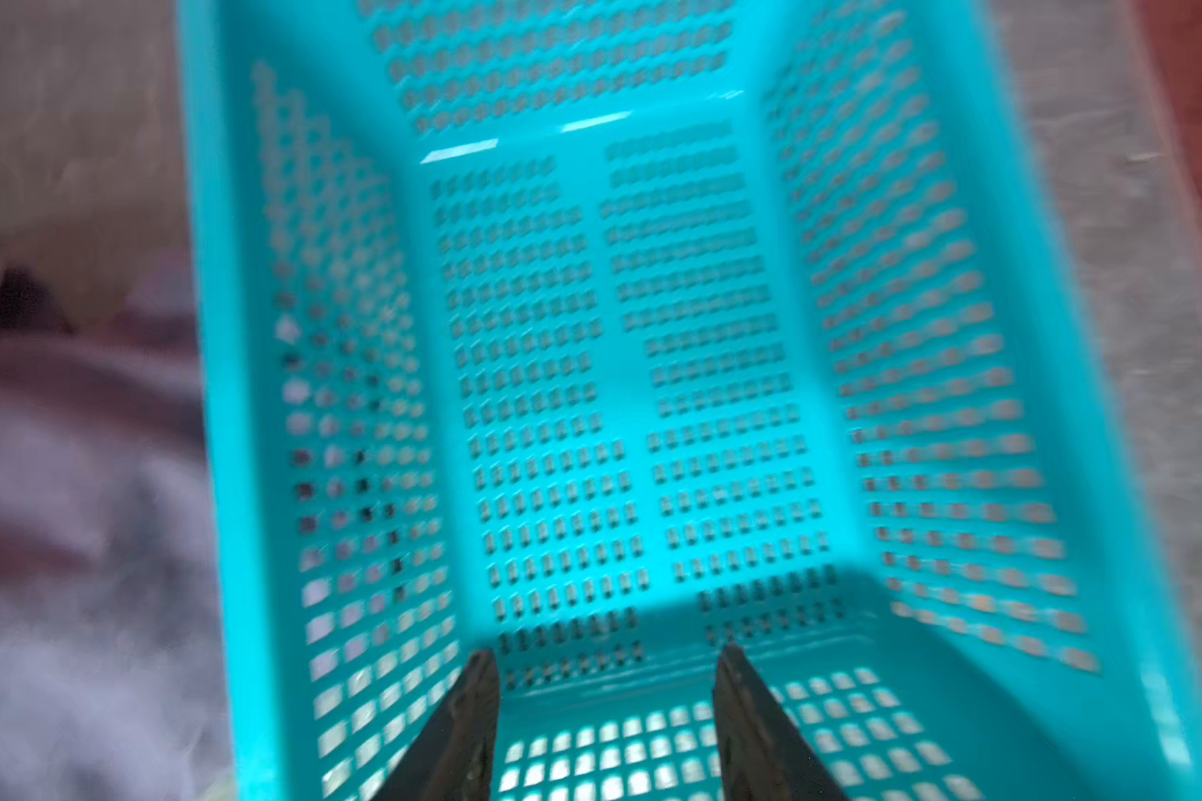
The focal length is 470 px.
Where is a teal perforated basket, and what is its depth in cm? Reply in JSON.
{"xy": [653, 375], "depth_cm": 25.2}
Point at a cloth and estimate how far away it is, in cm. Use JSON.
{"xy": [82, 729], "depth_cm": 16.6}
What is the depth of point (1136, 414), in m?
0.24
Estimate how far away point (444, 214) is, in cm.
26.6
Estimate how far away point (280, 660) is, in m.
0.14
